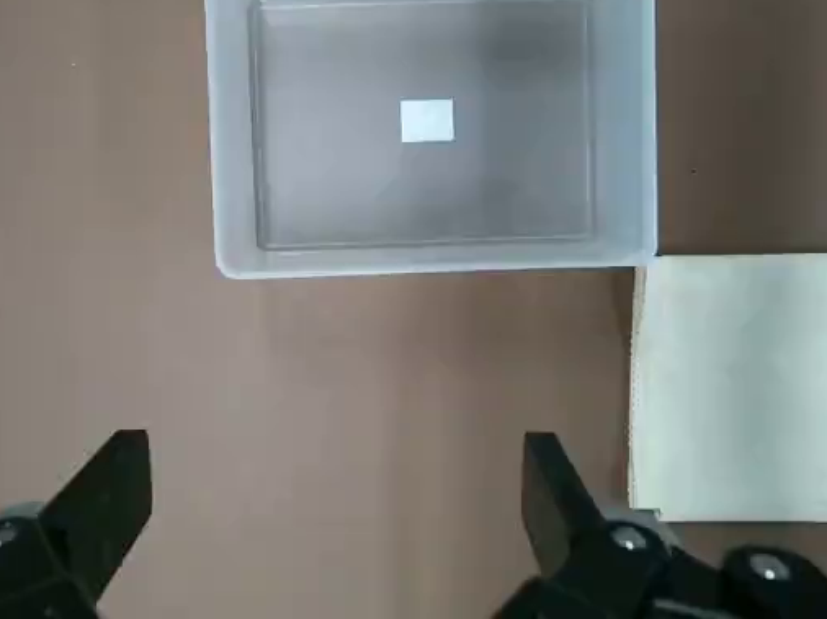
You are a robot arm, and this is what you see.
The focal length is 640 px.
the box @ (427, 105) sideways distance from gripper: right by 4.8 centimetres
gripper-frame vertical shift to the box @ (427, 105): up by 11.4 centimetres
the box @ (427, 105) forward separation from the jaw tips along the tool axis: 42.1 centimetres
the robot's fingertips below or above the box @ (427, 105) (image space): below
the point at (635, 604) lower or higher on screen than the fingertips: lower
